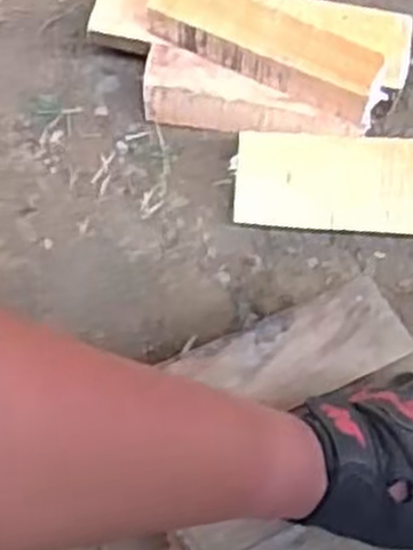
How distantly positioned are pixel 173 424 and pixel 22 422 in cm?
7.0

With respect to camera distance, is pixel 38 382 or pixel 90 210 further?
pixel 90 210

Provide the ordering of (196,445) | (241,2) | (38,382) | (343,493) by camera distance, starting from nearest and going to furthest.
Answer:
(38,382) → (196,445) → (343,493) → (241,2)

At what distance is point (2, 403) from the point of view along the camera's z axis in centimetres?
32.6

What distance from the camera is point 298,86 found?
2.221 feet

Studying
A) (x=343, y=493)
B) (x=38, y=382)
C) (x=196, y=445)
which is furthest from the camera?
(x=343, y=493)

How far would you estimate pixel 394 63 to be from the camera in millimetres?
701

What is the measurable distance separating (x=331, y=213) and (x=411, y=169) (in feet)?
0.21

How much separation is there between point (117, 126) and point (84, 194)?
0.07 metres

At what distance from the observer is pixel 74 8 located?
2.511 feet

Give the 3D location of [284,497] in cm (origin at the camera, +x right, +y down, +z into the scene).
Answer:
(3.6, 10.4, 42.1)

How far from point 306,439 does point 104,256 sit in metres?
0.30

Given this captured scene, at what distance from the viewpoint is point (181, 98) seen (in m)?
0.69

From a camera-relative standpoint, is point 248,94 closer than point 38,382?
No

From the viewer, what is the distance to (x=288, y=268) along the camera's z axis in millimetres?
673

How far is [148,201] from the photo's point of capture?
27.51 inches

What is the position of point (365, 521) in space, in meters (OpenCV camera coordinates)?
(0.081, 0.125, 0.457)

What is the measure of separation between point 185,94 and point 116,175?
0.269 feet

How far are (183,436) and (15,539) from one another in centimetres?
7.9

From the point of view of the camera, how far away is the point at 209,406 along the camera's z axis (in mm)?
391

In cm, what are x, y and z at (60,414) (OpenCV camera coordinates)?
(-5.5, 5.2, 34.2)

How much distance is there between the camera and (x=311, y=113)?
68.4 centimetres

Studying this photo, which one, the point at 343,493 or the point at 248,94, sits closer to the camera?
the point at 343,493
